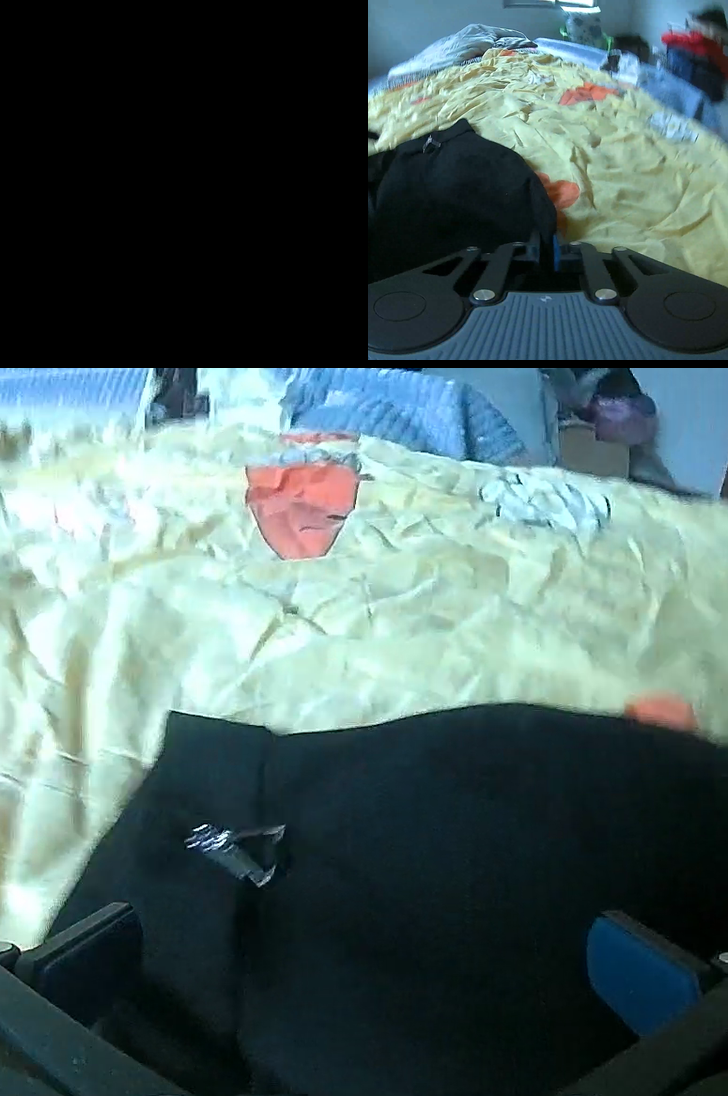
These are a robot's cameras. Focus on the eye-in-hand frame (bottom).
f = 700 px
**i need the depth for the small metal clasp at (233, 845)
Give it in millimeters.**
213 millimeters or so.

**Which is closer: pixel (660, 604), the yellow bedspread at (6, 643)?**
It's the yellow bedspread at (6, 643).

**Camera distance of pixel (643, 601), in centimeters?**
Maybe 37.8 centimeters.

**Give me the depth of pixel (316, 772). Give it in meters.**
Roughly 0.246 meters.

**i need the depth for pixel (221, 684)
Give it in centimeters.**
About 29.7 centimeters.

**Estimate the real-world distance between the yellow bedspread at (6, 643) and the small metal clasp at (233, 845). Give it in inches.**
Estimated: 7.0 inches.

